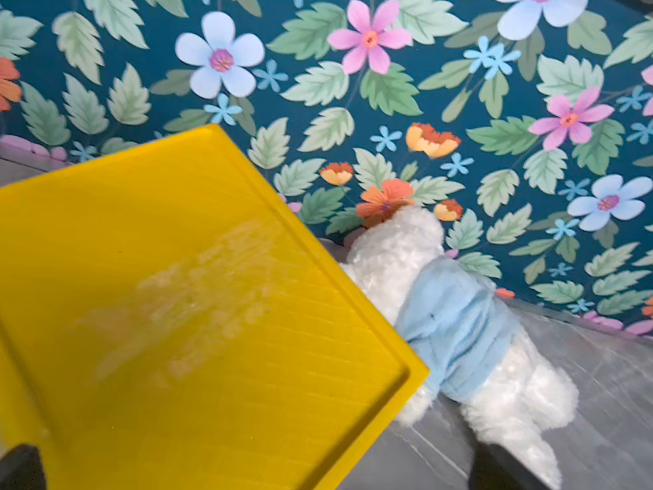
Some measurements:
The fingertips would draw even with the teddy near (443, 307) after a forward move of 31 cm.
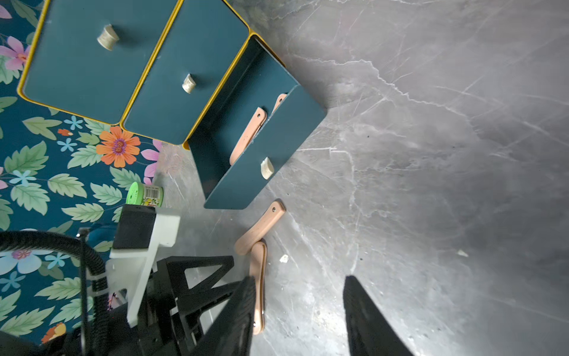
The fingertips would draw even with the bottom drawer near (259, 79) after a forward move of 31 cm.
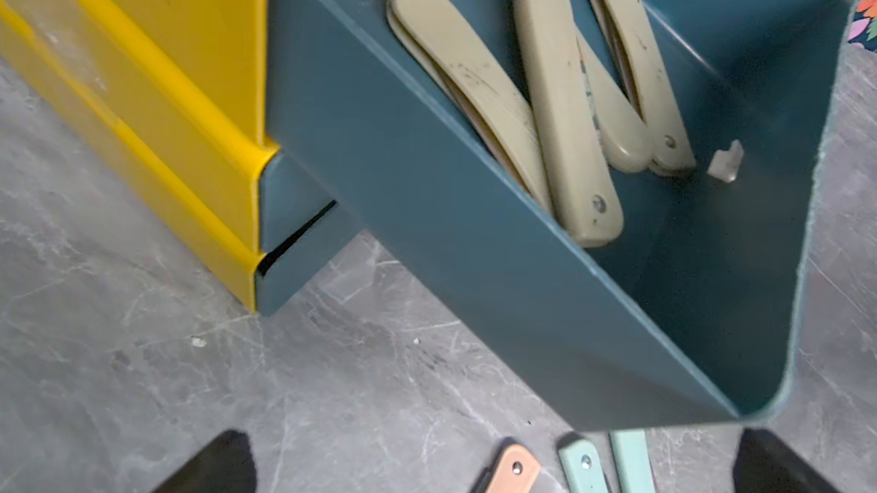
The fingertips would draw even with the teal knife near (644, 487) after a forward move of 12 cm.
